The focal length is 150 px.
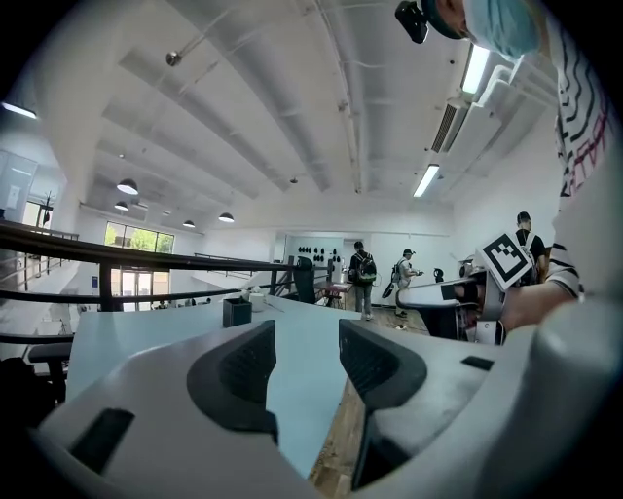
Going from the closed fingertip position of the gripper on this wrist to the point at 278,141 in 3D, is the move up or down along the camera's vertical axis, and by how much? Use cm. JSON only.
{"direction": "up", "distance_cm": 263.4}

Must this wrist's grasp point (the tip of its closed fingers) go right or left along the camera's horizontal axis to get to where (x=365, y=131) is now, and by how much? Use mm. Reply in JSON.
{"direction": "right", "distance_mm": 1031}

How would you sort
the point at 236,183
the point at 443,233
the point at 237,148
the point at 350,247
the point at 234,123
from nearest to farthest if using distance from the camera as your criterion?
the point at 234,123 → the point at 237,148 → the point at 443,233 → the point at 236,183 → the point at 350,247

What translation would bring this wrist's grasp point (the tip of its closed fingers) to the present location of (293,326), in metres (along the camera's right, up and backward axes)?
(-0.092, -0.318, -0.537)

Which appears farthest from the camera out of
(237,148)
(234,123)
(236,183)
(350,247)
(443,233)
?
(350,247)

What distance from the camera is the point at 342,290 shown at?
200.1 centimetres

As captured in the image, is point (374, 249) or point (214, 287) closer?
point (374, 249)

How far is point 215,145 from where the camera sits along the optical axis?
2.955m

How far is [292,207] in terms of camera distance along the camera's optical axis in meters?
5.333

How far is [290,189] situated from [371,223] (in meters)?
3.234

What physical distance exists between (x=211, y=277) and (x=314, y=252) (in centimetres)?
493.7

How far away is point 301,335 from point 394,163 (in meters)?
4.081

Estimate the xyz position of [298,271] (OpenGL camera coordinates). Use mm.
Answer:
(-157, -276, -1768)

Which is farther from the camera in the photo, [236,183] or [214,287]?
[214,287]

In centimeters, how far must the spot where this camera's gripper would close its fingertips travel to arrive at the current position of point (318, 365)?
39.7

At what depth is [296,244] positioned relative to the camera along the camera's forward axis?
5.996m

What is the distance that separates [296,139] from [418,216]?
4171 millimetres

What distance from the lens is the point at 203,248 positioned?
19.774 feet

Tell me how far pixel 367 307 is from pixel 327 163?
386.4cm

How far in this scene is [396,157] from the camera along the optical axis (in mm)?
2838

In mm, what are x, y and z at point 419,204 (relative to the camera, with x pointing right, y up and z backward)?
(3506, 1453, -4055)

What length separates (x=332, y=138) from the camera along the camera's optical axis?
2.804 meters

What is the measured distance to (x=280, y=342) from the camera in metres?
0.487

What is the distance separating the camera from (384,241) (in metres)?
4.339

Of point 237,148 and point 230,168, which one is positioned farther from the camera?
point 230,168

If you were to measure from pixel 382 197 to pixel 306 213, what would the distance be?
8.760 feet

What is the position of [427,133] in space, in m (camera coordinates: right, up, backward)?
(2.190, 2.179, -1.890)
